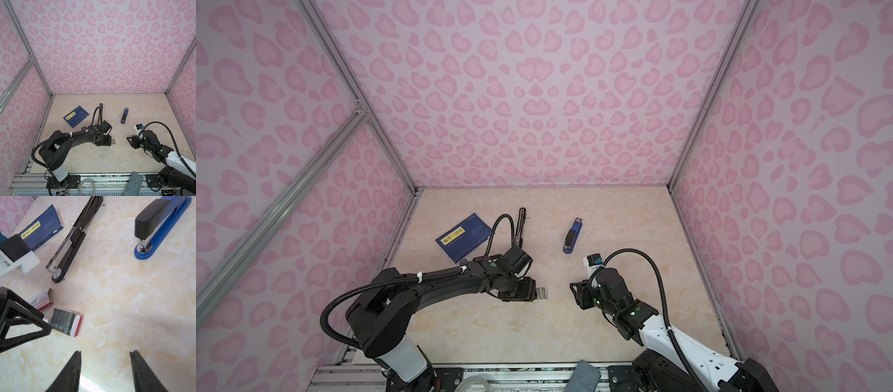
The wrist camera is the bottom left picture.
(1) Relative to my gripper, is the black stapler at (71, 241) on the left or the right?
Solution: Left.
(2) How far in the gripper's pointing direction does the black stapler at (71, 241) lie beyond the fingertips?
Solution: 253 millimeters.
